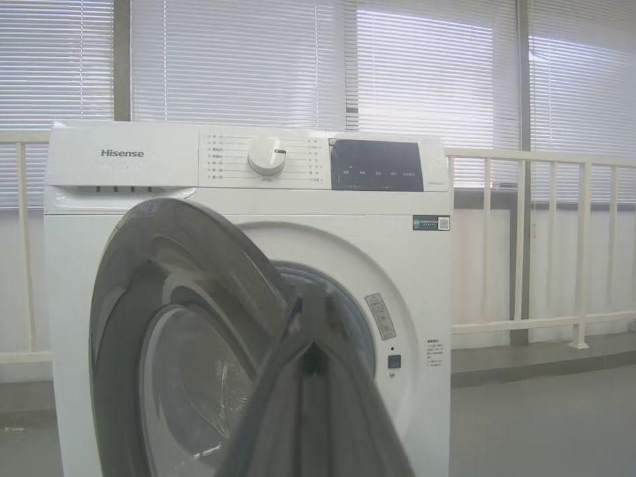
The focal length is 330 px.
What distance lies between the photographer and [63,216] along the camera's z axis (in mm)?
426

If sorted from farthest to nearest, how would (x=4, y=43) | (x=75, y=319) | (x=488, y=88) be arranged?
(x=488, y=88) → (x=4, y=43) → (x=75, y=319)

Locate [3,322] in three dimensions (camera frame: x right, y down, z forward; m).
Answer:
(-1.107, 0.298, 1.129)

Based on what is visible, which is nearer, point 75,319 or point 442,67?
point 75,319

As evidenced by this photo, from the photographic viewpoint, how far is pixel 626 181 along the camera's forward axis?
1.42 meters

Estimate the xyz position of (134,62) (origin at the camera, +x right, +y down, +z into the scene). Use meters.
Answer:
(-0.695, -0.667, 1.214)

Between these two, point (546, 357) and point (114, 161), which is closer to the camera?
point (114, 161)

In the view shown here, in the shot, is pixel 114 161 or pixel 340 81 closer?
pixel 114 161

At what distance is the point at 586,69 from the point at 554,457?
5.471 ft

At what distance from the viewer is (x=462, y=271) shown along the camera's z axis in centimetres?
149.6

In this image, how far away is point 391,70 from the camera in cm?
137.1

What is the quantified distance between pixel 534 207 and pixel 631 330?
2.829 ft

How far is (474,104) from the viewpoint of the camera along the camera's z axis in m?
1.44

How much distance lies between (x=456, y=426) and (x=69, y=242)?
119.1cm

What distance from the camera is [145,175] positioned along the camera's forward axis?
0.45m

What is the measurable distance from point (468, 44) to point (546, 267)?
1.08 metres

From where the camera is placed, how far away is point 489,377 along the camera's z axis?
4.608ft

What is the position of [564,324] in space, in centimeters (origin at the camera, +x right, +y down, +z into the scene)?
(115.8, 40.5, 151.4)

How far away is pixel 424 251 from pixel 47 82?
4.774ft

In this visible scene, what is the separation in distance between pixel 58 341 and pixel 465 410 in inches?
48.61

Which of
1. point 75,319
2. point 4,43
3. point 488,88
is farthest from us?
point 488,88

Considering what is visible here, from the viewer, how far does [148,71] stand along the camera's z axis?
122.6 centimetres

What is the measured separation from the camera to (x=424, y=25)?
137.1 centimetres
